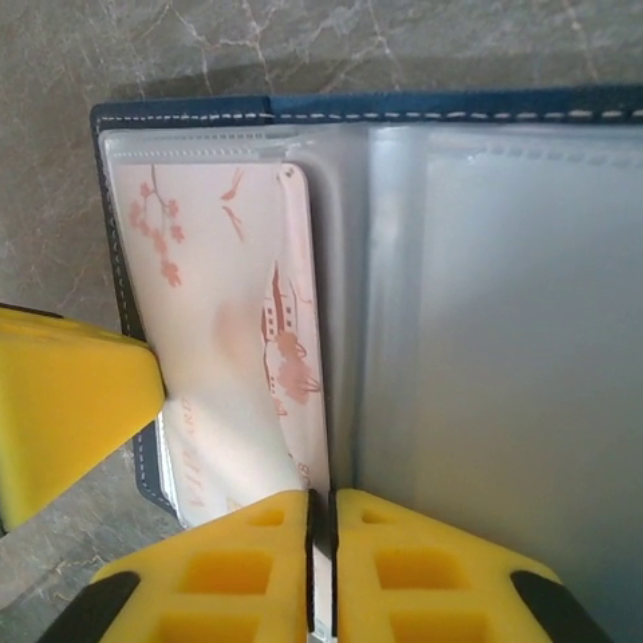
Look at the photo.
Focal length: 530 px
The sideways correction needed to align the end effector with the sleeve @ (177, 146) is 3 cm to the left.
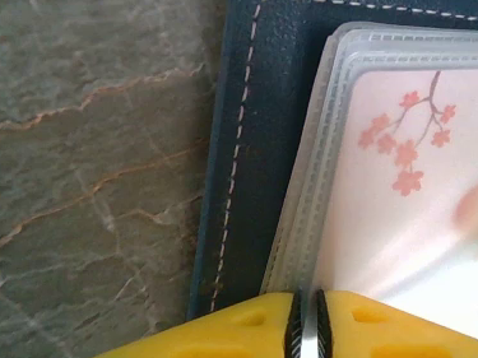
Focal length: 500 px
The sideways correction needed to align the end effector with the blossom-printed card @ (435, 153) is 2 cm to the right.
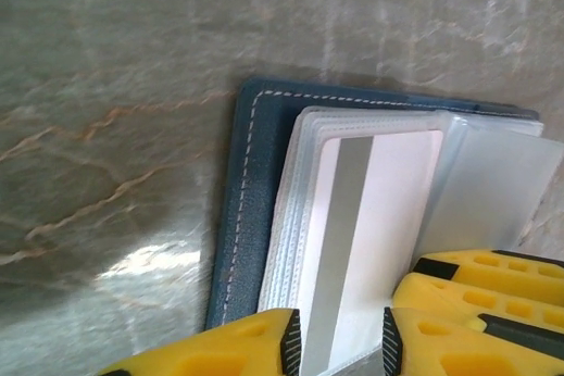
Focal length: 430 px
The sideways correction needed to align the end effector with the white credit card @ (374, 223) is 1 cm to the right.
